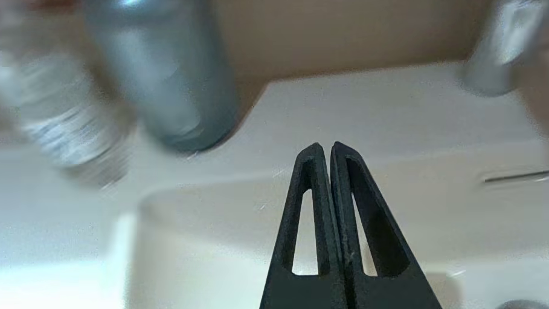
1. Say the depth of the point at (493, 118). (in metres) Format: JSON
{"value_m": 0.324}
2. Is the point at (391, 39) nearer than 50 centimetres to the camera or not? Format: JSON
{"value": true}
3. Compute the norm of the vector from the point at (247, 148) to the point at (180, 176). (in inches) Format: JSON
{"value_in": 2.4}
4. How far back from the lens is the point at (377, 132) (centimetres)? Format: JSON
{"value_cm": 32.9}
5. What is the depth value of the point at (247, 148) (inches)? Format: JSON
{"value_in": 13.1}
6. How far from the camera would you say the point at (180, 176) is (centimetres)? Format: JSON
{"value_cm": 32.3}
